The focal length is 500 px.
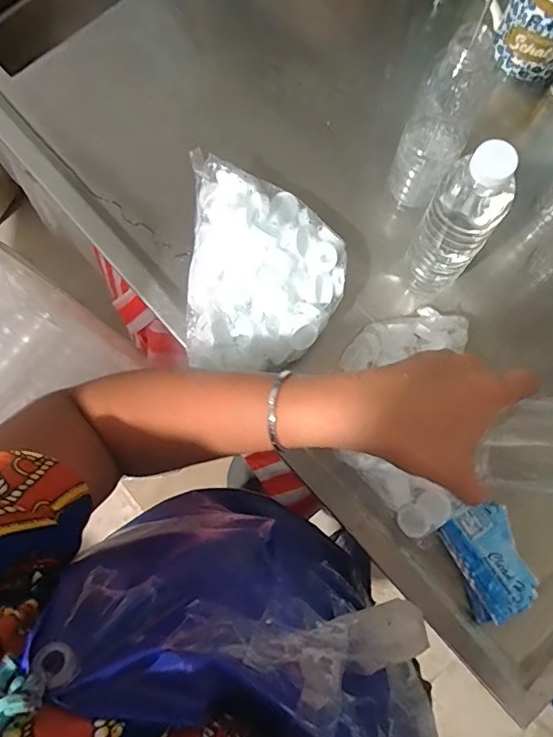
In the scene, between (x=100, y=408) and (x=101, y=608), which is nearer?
(x=101, y=608)

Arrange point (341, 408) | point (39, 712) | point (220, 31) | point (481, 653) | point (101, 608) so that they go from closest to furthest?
point (39, 712), point (101, 608), point (341, 408), point (481, 653), point (220, 31)

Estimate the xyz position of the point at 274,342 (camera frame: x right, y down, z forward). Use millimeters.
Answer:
(-1, -26, 500)

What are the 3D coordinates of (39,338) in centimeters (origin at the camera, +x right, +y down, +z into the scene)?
(-22.8, -2.8, 49.2)

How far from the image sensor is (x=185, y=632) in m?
0.225

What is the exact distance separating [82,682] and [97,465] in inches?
6.71

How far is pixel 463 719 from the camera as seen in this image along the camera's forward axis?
125.4 cm

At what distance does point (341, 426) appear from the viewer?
30.4 cm

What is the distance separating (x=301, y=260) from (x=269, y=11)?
0.437 metres

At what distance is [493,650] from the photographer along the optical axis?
477mm

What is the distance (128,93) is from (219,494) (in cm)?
57.8

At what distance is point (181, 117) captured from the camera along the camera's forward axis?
31.02 inches

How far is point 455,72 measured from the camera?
398mm

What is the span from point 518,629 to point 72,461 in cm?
44.6

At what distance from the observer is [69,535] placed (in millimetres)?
276

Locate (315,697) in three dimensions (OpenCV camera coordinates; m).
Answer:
(0.017, 0.143, 0.214)

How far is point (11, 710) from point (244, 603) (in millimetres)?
121

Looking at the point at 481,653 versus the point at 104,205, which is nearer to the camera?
the point at 481,653

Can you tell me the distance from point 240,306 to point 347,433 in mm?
247

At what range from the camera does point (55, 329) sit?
49.9cm

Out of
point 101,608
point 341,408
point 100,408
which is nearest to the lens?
point 101,608

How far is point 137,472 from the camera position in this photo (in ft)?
1.237
